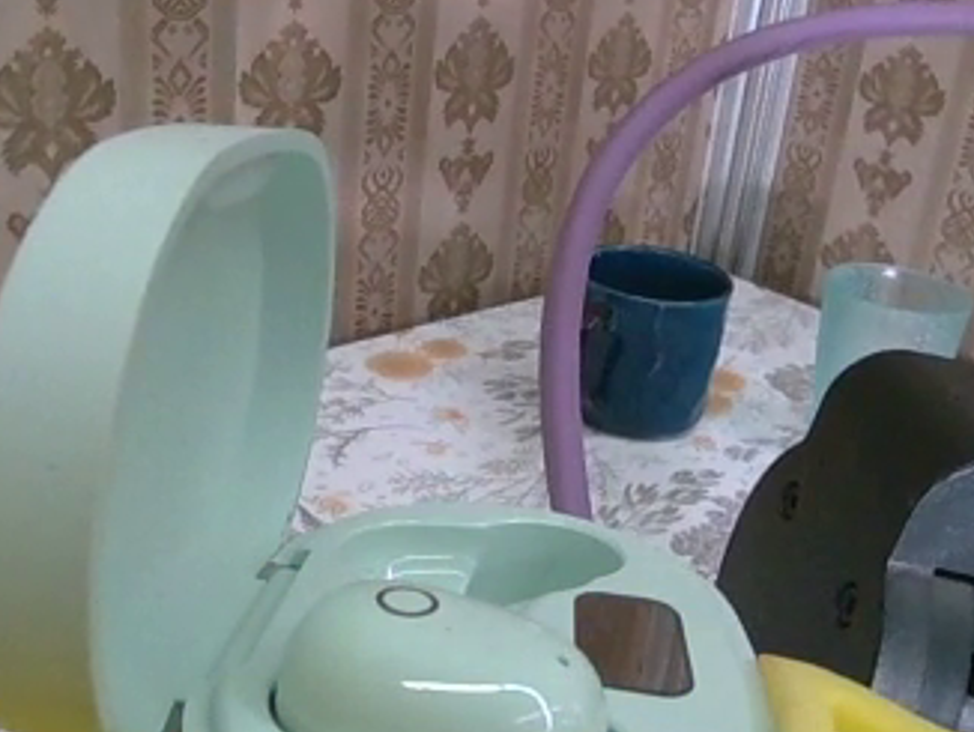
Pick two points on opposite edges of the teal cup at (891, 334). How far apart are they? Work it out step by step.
Physical span ≈ 7.3 cm
Opposite edges: (820, 334), (963, 334)
Apparent span = 963 - 820 = 143 px
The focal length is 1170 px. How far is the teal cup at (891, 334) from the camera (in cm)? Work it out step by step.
Depth = focal length × physical span / apparent span = 1170 × 7.3 / 143 = 59.7 cm
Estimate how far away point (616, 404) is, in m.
0.640
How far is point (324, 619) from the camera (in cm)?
7.4
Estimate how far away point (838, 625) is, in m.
0.160
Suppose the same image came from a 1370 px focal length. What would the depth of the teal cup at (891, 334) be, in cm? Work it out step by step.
Depth = focal length × physical span / apparent span = 1370 × 7.3 / 143 = 69.9 cm
